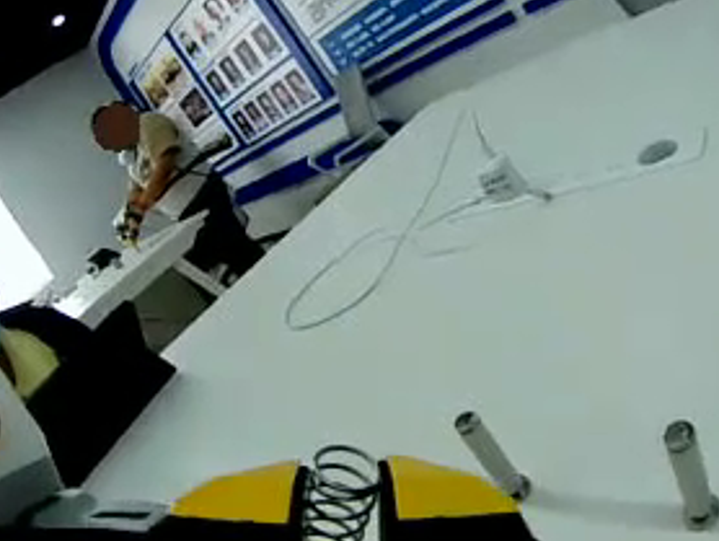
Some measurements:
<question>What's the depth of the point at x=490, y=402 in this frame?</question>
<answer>32.3 cm</answer>
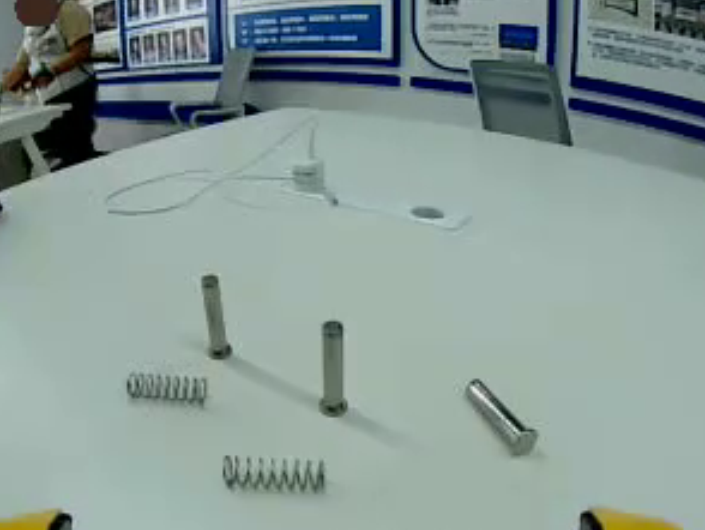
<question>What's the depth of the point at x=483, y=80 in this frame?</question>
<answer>143.3 cm</answer>
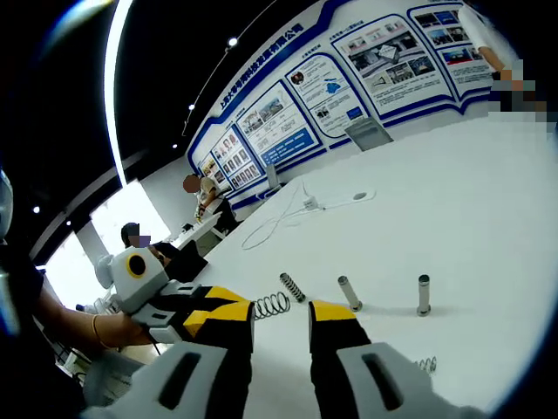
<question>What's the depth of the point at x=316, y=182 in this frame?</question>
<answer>88.8 cm</answer>
